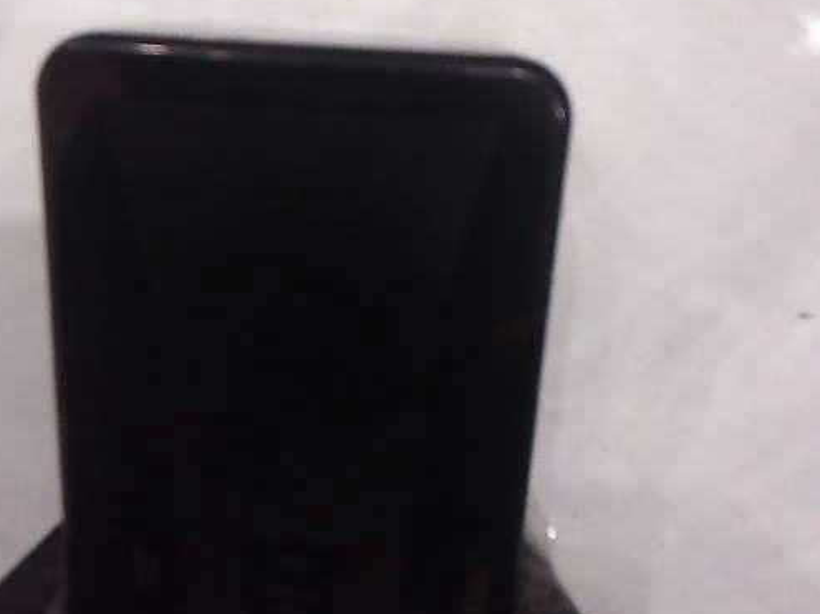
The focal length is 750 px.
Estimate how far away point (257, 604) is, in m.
0.088
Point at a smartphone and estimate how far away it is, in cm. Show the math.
Pixel: (302, 235)
Edges: (53, 335), (542, 335)
Span in the image = 542 - 53 = 489 px
True span ≈ 5.2 cm
Distance from the camera = focal length * true span / span in the image = 750 * 5.2 / 489 = 8.0 cm
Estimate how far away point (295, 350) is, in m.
0.081
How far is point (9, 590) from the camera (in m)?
0.082
